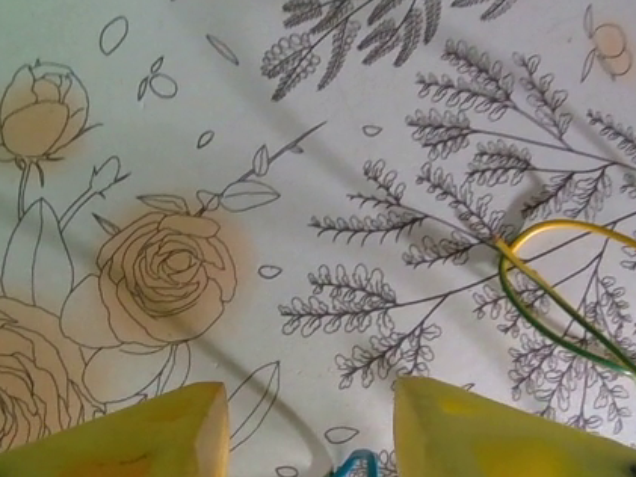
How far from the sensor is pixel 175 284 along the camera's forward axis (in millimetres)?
116

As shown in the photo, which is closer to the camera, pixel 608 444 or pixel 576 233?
pixel 608 444

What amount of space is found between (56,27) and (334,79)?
0.06 m

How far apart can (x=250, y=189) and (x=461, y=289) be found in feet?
0.17

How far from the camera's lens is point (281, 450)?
4.77 inches

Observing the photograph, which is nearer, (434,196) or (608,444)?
(608,444)

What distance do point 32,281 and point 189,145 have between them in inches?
1.54

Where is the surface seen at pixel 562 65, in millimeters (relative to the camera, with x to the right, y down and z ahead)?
(59, -42, 141)

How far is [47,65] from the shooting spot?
0.11 meters

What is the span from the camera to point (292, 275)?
0.12m

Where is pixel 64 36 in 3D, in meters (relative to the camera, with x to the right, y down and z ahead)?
(-0.050, -0.039, 0.111)

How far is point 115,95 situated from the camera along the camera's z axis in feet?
0.37

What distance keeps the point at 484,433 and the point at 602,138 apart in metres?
0.10

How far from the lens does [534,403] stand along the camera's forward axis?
0.14 metres

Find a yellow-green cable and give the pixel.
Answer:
[576, 320]

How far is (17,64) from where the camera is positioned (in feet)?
0.35

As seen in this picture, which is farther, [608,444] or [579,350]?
[579,350]

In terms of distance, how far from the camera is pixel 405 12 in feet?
0.43
